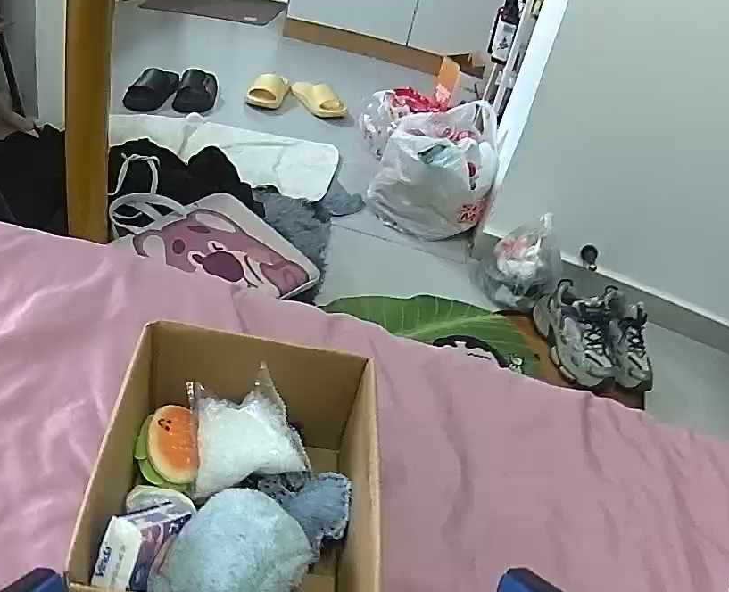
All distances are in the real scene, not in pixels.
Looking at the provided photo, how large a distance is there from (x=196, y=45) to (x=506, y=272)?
1.505 meters

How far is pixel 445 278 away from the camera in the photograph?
1440 mm

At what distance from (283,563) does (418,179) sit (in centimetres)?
119.3

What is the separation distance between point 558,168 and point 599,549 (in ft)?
3.515

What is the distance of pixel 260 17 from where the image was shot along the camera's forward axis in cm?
259.6

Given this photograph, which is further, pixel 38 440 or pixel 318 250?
pixel 318 250

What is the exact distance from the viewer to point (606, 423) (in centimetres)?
55.4

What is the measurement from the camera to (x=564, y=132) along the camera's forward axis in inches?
52.44

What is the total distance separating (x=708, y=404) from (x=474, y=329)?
0.601 meters

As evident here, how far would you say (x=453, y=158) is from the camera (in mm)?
1394

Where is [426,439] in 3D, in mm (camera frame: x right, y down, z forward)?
(47, 107, 491)

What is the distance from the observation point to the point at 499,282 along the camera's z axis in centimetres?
139.5

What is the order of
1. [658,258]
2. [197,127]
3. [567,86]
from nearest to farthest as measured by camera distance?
[567,86]
[658,258]
[197,127]

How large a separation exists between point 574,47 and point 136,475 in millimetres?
1177

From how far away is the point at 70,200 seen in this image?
1047 mm

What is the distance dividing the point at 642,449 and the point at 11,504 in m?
0.507

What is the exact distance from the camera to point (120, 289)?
52.6 cm

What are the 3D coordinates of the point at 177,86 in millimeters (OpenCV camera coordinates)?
(-528, -635, 1835)

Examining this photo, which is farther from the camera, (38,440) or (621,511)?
(621,511)

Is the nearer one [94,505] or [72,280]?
[94,505]

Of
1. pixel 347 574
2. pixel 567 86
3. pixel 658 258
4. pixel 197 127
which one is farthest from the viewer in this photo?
pixel 197 127

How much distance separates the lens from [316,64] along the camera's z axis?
2274mm

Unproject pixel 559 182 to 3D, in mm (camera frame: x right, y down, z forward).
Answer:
(427, -259, 1403)
